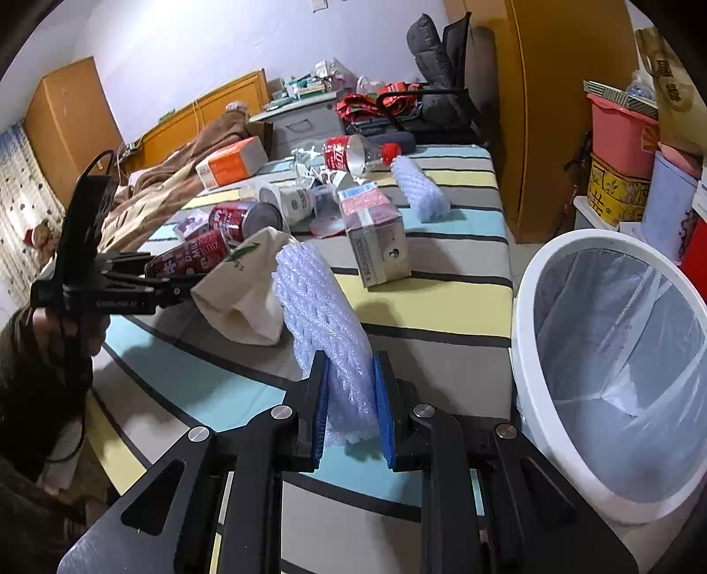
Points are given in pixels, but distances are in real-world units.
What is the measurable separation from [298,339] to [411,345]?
0.226 ft

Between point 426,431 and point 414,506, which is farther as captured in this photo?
point 414,506

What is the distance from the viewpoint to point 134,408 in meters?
0.163

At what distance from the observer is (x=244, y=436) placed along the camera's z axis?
0.064m

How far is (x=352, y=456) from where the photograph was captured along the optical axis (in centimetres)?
12.0

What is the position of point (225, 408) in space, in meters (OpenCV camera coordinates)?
(-0.079, 0.076, 0.153)

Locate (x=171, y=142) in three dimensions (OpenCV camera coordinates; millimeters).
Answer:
(-1219, -1043, 1383)

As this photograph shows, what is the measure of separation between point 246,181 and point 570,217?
1.031m

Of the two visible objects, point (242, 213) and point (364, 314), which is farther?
point (242, 213)

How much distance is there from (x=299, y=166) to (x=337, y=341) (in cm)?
24.4

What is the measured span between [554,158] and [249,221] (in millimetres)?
911

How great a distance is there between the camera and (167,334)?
217 millimetres

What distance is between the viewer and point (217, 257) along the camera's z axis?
0.717 ft

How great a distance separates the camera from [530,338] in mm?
125

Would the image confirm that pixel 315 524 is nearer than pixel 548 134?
Yes

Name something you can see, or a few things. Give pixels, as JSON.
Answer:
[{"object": "white bin", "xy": [556, 397]}, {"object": "pale foam net sleeve", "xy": [322, 318]}]

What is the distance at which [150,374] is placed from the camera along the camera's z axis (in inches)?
7.33

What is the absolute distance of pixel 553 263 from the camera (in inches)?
6.51
